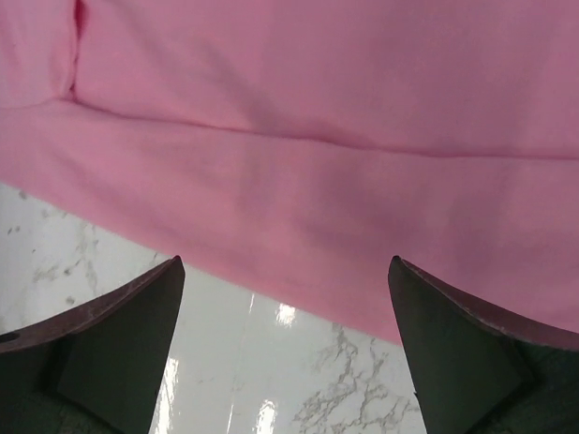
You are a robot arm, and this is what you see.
Prompt: Please determine whether pixel [553, 48] is closer to the camera than pixel [49, 367].
1. Yes 2. No
Response: 2. No

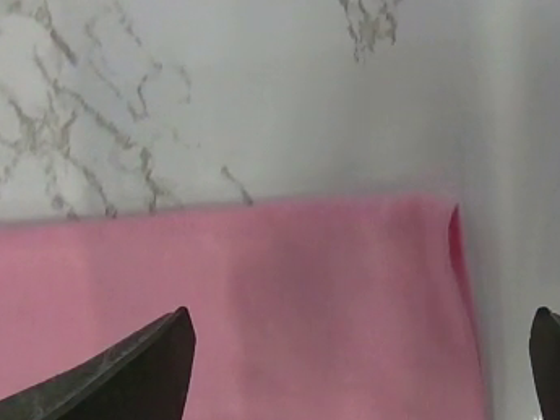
Prompt: Please determine whether pixel [536, 255] is closer to the camera than pixel [146, 286].
1. No 2. Yes
Response: 2. Yes

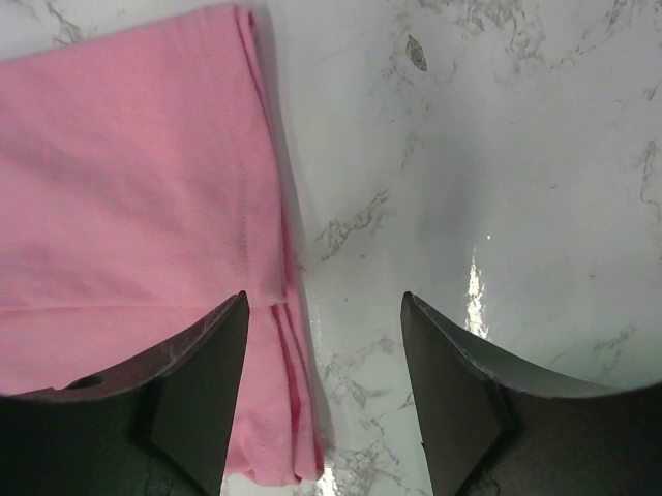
Prompt: Please determine whether pixel [302, 240] is closer to the camera than pixel [446, 34].
1. Yes 2. No
Response: 2. No

